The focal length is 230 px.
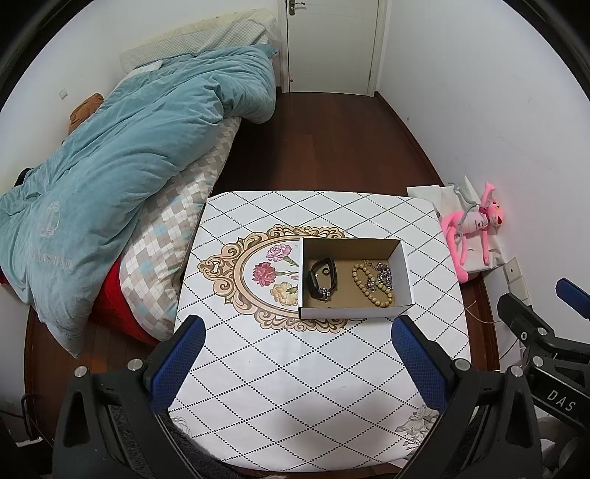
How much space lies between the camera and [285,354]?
0.339 meters

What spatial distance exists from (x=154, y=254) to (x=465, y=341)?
65.3 centimetres

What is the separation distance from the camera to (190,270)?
1.362 ft

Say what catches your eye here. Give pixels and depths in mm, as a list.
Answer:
- table (295, 387): 311 mm

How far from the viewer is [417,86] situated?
107.2cm

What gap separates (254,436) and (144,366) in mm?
326

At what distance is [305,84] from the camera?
1761 millimetres

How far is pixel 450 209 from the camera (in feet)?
2.629

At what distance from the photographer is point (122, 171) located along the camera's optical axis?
34.0 cm

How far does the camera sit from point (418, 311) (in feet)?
1.207

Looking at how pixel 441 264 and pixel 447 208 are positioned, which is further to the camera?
pixel 447 208

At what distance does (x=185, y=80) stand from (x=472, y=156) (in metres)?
1.424

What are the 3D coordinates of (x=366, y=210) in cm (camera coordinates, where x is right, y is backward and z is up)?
(15.5, -48.8, 9.0)

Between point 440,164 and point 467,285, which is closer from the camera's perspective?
point 467,285

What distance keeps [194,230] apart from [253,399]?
14.88 inches

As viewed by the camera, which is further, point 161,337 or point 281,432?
point 161,337

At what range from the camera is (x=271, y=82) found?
106.0 centimetres

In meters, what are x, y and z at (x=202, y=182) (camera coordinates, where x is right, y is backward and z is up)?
(-0.249, -0.537, 0.177)
